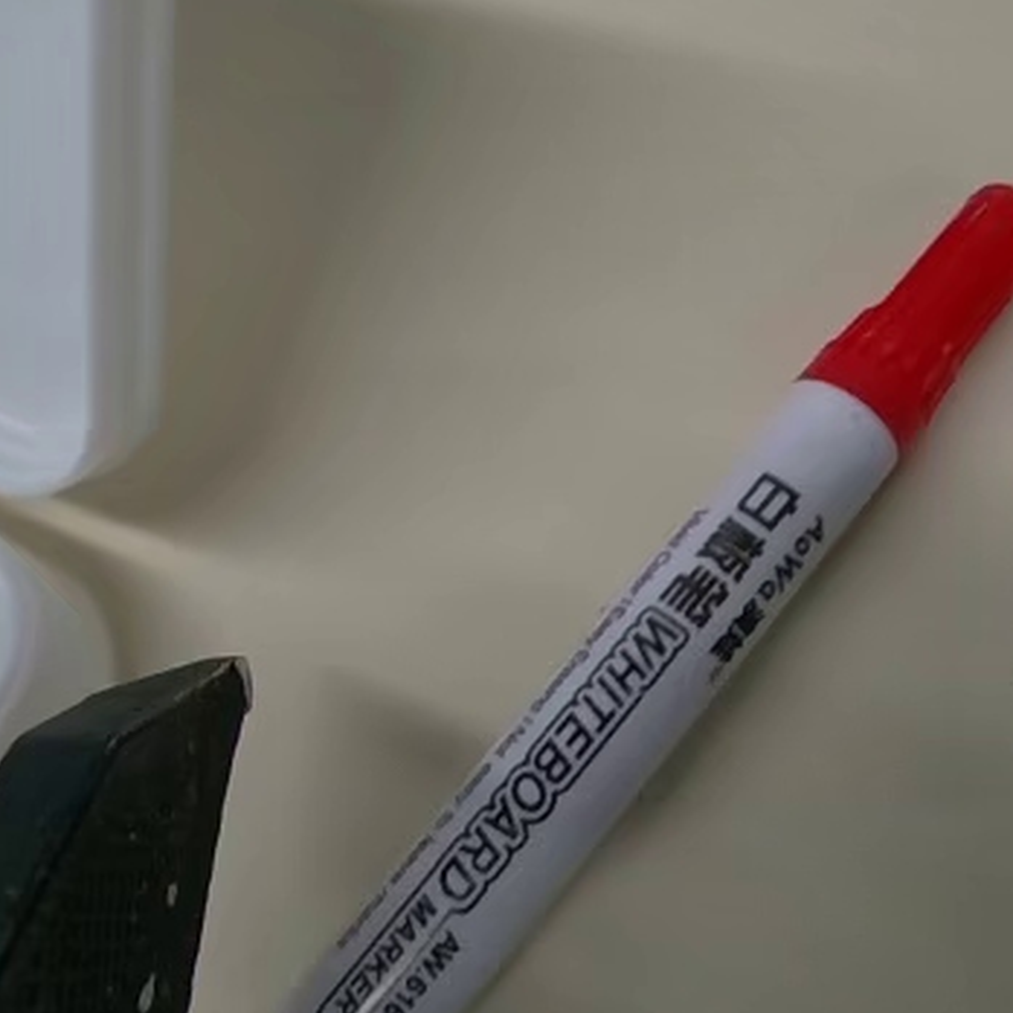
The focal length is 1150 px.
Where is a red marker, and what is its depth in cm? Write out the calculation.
Pixel: (619, 715)
Edge pixels: (557, 673), (662, 760)
Size in pixels = sqrt((662 - 557)^2 + (760 - 673)^2) = 136 px
True size: about 1.4 cm
Depth = focal length * true size / size in pixels = 1150 * 1.4 / 136 = 11.8 cm
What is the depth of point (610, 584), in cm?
13.1
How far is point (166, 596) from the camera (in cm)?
13.5
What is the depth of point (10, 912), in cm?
6.1
